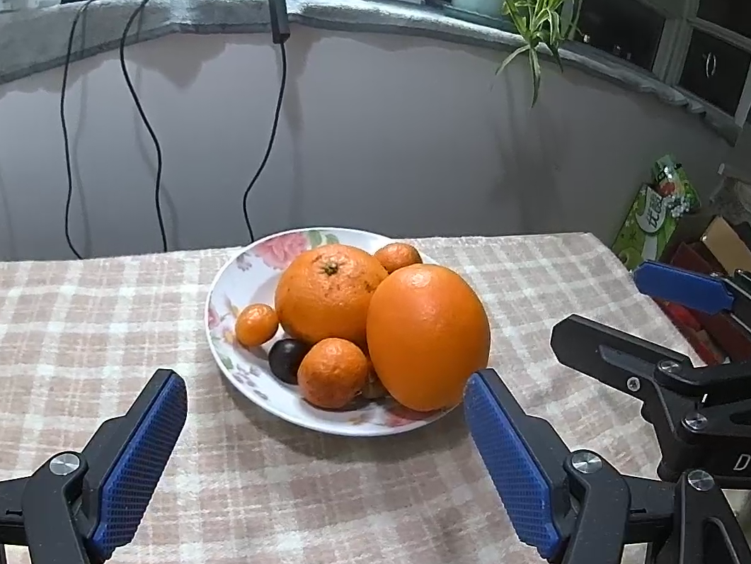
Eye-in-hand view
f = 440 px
**Is the large orange at (426, 326) small enough across to fit a 4.4 cm opening? (Y/N)**
N

**From where this photo was taken, how far away is the flowered plate at (249, 278)? Tell me briefly.**
It's 29.4 cm away.

**Estimate the distance that separates the large orange at (426, 326) and the flowered plate at (249, 278). Tell me briefly.**
About 13.9 cm, straight-line.

